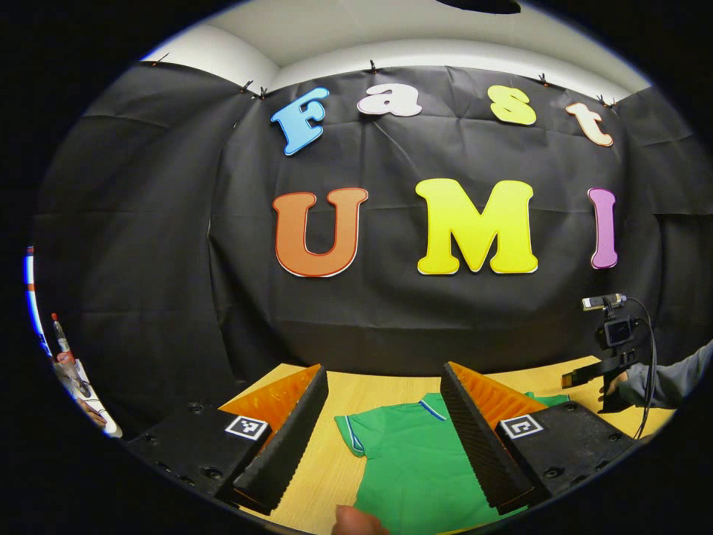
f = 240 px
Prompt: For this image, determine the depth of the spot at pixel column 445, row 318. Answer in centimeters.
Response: about 57.9 cm

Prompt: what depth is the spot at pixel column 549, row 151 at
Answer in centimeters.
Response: about 49.0 cm

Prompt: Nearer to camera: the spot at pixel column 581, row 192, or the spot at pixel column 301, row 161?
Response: the spot at pixel column 581, row 192

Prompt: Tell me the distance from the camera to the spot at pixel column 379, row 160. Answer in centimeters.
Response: about 68.6 cm

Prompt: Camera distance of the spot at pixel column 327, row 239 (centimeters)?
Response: about 69.3 cm

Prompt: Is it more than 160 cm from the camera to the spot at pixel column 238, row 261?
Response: no

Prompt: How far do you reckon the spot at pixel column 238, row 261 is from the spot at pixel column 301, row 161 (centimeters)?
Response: about 44.9 cm

